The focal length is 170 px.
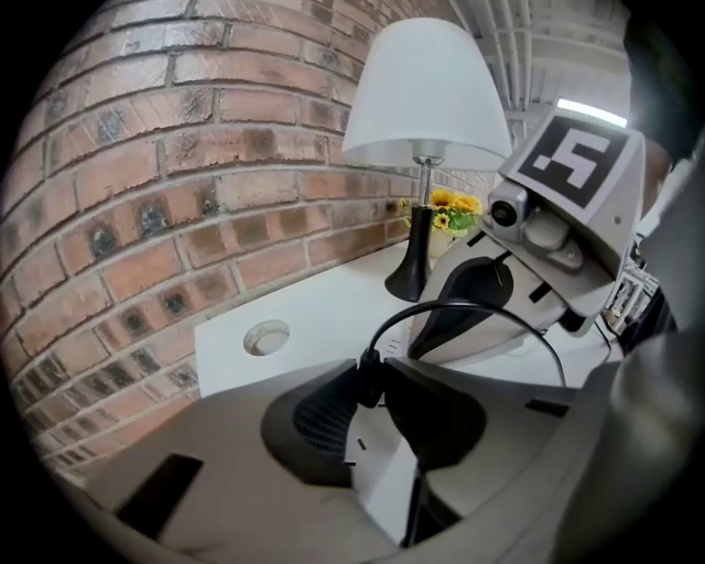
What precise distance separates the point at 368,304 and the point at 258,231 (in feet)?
0.63

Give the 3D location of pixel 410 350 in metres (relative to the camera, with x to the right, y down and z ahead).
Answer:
(0.031, 0.054, 0.112)

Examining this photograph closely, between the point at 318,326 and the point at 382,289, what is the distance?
0.403 ft

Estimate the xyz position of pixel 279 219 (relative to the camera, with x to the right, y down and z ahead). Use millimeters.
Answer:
(-133, -86, 229)

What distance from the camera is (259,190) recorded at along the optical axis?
0.19 meters

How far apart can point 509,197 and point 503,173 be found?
2.5 centimetres

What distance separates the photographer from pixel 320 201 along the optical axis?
269 mm

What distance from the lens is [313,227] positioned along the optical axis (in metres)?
0.28

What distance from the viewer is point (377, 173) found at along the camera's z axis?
344mm

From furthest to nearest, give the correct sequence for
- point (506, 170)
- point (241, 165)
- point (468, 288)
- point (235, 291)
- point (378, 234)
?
1. point (378, 234)
2. point (235, 291)
3. point (241, 165)
4. point (468, 288)
5. point (506, 170)

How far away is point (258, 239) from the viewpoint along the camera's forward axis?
215 millimetres

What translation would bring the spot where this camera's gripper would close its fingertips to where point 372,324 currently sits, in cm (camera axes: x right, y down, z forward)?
(0.0, 0.7, 9.2)

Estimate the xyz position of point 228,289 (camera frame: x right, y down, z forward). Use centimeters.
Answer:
(-20.1, 1.9, 20.1)

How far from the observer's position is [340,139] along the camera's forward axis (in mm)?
247

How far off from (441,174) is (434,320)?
2.324 ft

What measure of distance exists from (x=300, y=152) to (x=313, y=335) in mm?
264

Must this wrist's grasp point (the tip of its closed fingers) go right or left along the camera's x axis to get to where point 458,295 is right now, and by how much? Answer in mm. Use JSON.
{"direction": "right", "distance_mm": 66}

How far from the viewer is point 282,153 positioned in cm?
19.2

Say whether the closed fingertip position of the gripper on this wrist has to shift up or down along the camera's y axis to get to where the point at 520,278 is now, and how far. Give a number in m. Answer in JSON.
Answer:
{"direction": "up", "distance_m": 0.052}

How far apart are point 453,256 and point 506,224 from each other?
0.159ft

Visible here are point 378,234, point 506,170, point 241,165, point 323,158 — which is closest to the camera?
point 506,170

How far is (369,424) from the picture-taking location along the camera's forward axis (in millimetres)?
101

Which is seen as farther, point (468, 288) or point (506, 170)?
point (468, 288)

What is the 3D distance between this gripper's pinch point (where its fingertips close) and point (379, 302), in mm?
134

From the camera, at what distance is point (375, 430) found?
0.10 metres

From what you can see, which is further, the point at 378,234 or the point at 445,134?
the point at 378,234
